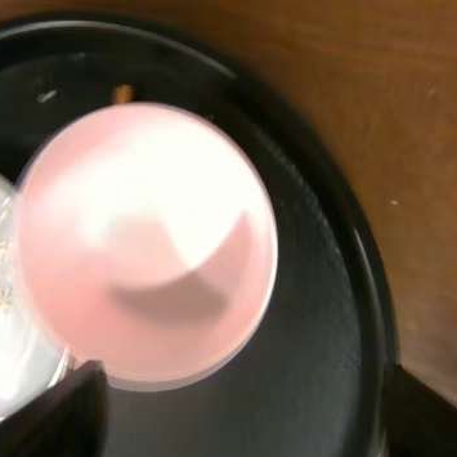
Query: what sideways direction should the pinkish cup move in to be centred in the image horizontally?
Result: right
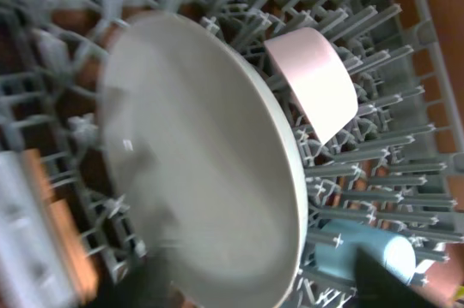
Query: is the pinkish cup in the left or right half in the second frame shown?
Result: right
